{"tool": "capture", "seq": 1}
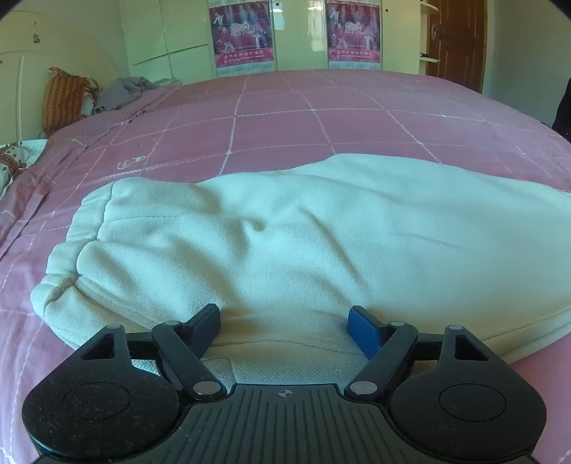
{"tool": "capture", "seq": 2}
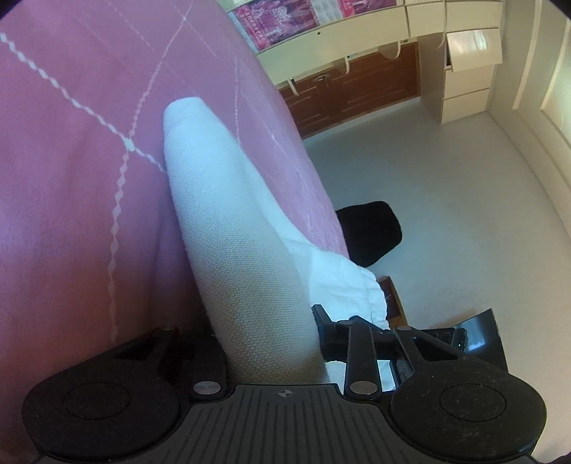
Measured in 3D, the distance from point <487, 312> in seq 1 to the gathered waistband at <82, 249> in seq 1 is 0.31 m.
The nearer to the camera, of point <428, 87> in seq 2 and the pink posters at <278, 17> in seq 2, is the pink posters at <278, 17> in seq 2.
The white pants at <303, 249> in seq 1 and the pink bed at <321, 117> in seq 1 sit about 0.35 m from each other.
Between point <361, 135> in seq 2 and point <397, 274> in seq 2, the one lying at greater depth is point <361, 135> in seq 2.
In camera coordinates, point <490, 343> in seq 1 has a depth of 0.13 m.
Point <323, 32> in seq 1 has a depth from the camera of 1.34 m.
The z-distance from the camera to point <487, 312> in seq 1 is 0.15 m.
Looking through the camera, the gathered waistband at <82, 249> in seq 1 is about 0.17 m away.
